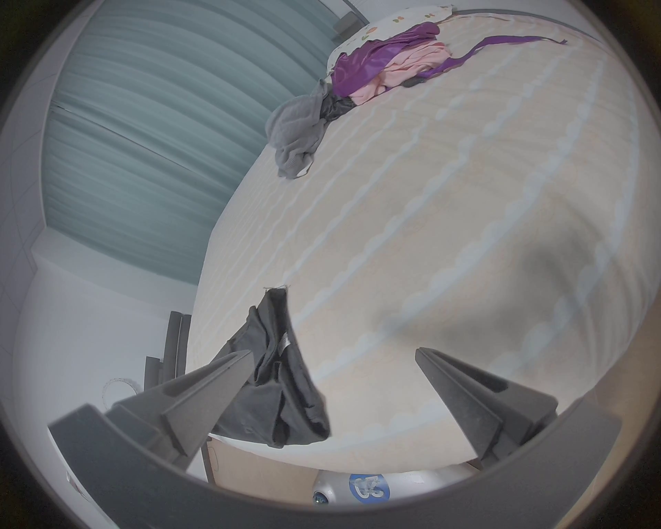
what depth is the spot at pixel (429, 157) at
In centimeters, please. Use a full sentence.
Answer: From the lens, the spot at pixel (429, 157) is about 16.5 cm away.
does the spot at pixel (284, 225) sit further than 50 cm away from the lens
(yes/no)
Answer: no
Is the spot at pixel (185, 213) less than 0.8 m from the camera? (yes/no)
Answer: no
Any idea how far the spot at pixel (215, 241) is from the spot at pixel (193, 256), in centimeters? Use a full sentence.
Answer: The segment joining the spot at pixel (215, 241) and the spot at pixel (193, 256) has a length of 131.6 cm.
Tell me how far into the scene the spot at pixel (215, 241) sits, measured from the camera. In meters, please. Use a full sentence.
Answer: The estimated depth of the spot at pixel (215, 241) from the camera is 1.024 m.
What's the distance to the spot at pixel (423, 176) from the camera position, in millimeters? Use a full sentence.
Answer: The spot at pixel (423, 176) lies at roughly 164 mm from the camera.
